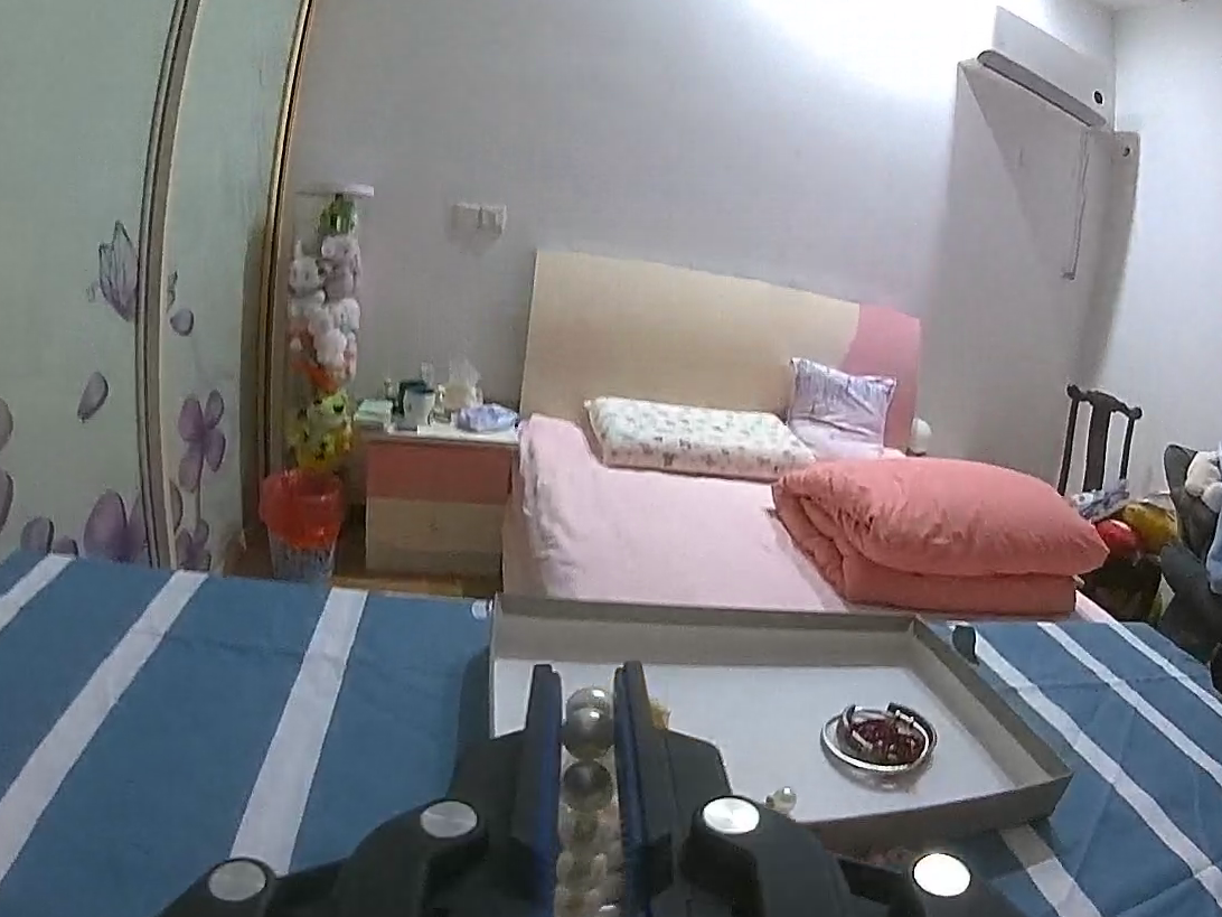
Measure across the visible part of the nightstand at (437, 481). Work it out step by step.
Real size ≈ 45.5 cm
Edge pixels: (435, 573), (439, 425)
Size in the image = √((439 − 435)² + (573 − 425)²) = 148 px
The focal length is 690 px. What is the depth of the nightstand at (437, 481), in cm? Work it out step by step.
Distance = focal length × real size / size in the image = 690 × 45.5 / 148 = 212.1 cm
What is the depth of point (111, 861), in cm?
21.7
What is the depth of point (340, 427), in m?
1.99
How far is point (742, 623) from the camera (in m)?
0.47
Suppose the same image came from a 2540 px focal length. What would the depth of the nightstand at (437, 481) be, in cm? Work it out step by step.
Distance = focal length × real size / size in the image = 2540 × 45.5 / 148 = 780.9 cm
